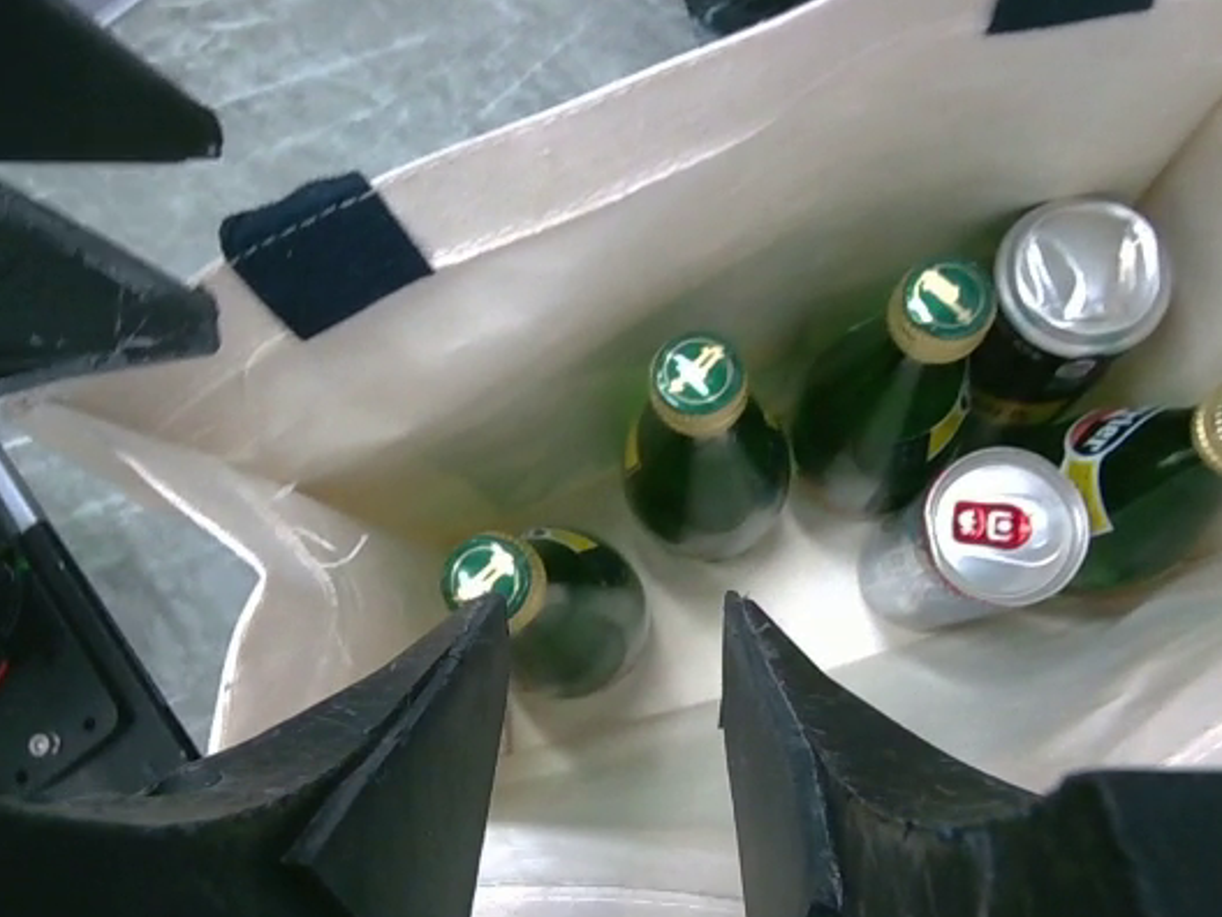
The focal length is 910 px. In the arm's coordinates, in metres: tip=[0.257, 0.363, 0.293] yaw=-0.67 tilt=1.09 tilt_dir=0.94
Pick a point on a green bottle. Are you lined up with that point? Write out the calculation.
Green bottle: at (885, 401)
Going straight down, the gripper lands at: (692, 671)
Error right in the image ≈ 0.073 m
Error up in the image ≈ 0.086 m
Image right, in the arm's axes = (cos(yaw), sin(yaw)) = (cos(-0.67), sin(-0.67)) = (0.784, -0.621)
Image up, in the arm's axes = (-sin(yaw), cos(yaw)) = (0.621, 0.784)
Move = error right * image right + error up * image up = 0.073 * (0.784, -0.621) + 0.086 * (0.621, 0.784) = (0.111, 0.022) m
Goal = tip + move = (0.257, 0.363) + (0.111, 0.022) = (0.368, 0.385) m
Length of the move = sqrt(0.111^2 + 0.022^2) = 0.113 m
Lined up (within 0.02 m)? 0.113 >= 0.02, so no
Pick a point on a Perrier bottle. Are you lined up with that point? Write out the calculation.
Perrier bottle: at (575, 598)
Going straight down, the gripper lands at: (692, 671)
Error right in the image ≈ -0.033 m
Error up in the image ≈ 0.020 m
Image right, in the arm's axes = (cos(yaw), sin(yaw)) = (cos(-0.67), sin(-0.67)) = (0.784, -0.621)
Image up, in the arm's axes = (-sin(yaw), cos(yaw)) = (0.621, 0.784)
Move = error right * image right + error up * image up = -0.033 * (0.784, -0.621) + 0.020 * (0.621, 0.784) = (-0.013, 0.036) m
Goal = tip + move = (0.257, 0.363) + (-0.013, 0.036) = (0.244, 0.399) m
Length of the move = sqrt((-0.013)^2 + 0.036^2) = 0.038 m
Lined up (within 0.02 m)? 0.038 >= 0.02, so no
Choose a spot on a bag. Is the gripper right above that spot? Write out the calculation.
Bag: at (443, 385)
Going straight down, the gripper lands at: (692, 671)
Error right in the image ≈ -0.057 m
Error up in the image ≈ 0.071 m
Image right, in the arm's axes = (cos(yaw), sin(yaw)) = (cos(-0.67), sin(-0.67)) = (0.784, -0.621)
Image up, in the arm's axes = (-sin(yaw), cos(yaw)) = (0.621, 0.784)
Move = error right * image right + error up * image up = -0.057 * (0.784, -0.621) + 0.071 * (0.621, 0.784) = (-0.001, 0.091) m
Goal = tip + move = (0.257, 0.363) + (-0.001, 0.091) = (0.256, 0.454) m
Length of the move = sqrt((-0.001)^2 + 0.091^2) = 0.091 m
Lined up (within 0.02 m)? 0.091 >= 0.02, so no
